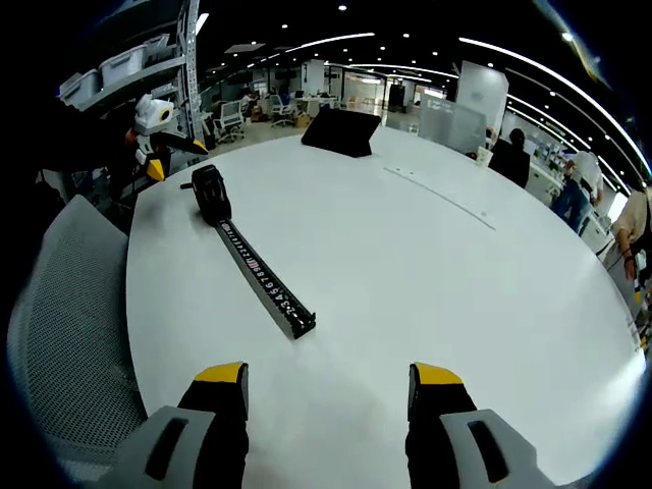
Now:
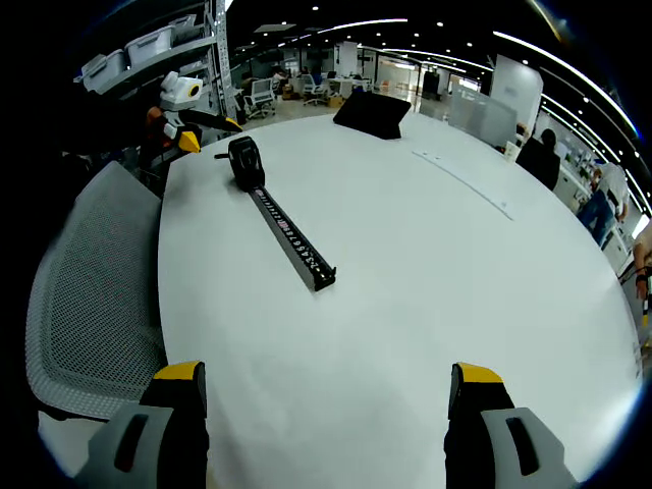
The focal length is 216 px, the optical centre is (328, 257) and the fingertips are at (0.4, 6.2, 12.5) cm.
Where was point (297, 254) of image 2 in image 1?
[271, 298]
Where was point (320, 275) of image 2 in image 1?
[299, 321]
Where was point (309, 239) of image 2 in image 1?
[282, 280]
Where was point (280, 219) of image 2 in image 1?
[249, 257]
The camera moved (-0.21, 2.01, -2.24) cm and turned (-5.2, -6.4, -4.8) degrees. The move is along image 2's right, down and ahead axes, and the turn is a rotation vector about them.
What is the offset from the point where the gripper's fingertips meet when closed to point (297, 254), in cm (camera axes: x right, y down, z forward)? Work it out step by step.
Same point in image 1: (271, 298)
Lens distortion: small
Without the rotation = (271, 298) rotated by (5.2, 6.4, 4.8) degrees = (294, 274)
Disparity in y = 274 - 254 = 20 px
Pixels from centre = 274 - 257 = 17 px
Depth = (focal length · move down - pixels from centre · move ahead) / disparity = (216 · 2.01 - 17 · (-2.24)) / 20 = (434.16 - (-38.08)) / 20 = 472.24 / 20 = 23.6 cm
Right of the camera = (x - centre x) · depth / focal length = (297 - 328) · 23.6 / 216 = -3.4 cm
Down from the camera = (y - centre y) · depth / focal length = (254 - 257) · 23.6 / 216 = -0.3 cm
Offset = (right, down, depth) - fingertips = (-3.4, -0.3, 23.6) - (0.4, 6.2, 12.5) = (-3.8, -6.5, 11.1) cm
Between the fingers? no
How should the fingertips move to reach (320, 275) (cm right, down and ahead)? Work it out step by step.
Same point in image 1: (299, 321)
Lens distortion: too large to triangulate
Depth by eye ≈ 21.6 cm
Right of the camera = (x - centre x) · depth / focal length = (320 - 328) · 21.6 / 216 = -0.8 cm
Down from the camera = (y - centre y) · depth / focal length = (275 - 257) · 21.6 / 216 = 1.8 cm
Offset = (right, down, depth) - fingertips = (-0.8, 1.8, 21.6) - (0.4, 6.2, 12.5) = (-1.2, -4.4, 9.1) cm
Between the fingers? no
